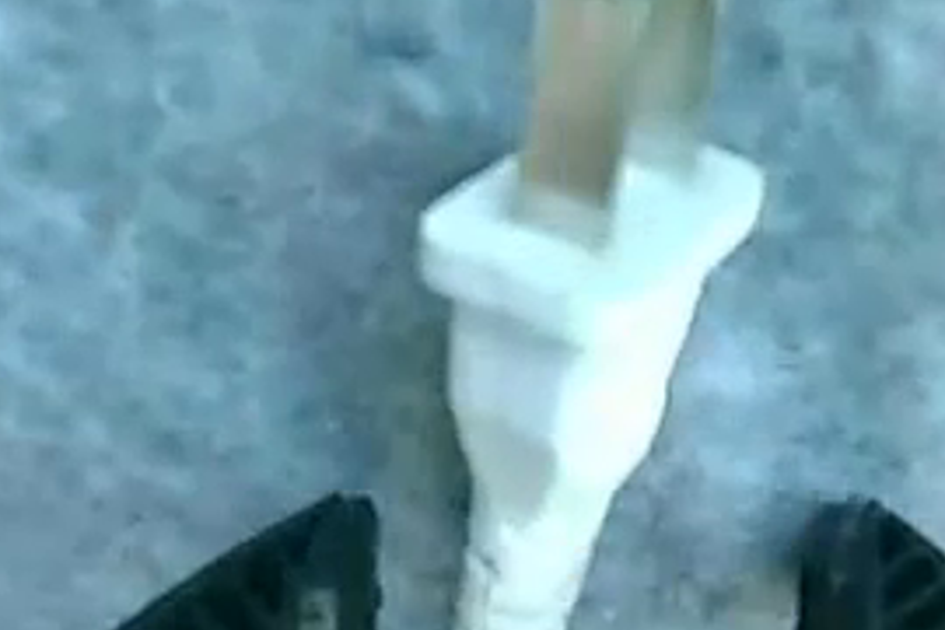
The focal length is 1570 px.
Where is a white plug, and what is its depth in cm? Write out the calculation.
Pixel: (575, 257)
Endpoints: (422, 229), (679, 348)
Span in pixels = sqrt((679 - 422)^2 + (348 - 229)^2) = 283 px
Actual span: about 1.8 cm
Distance from the camera = focal length * actual span / span in pixels = 1570 * 1.8 / 283 = 10.0 cm
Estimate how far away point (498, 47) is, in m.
0.103
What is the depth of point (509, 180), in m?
0.102
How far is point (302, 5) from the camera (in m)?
0.102
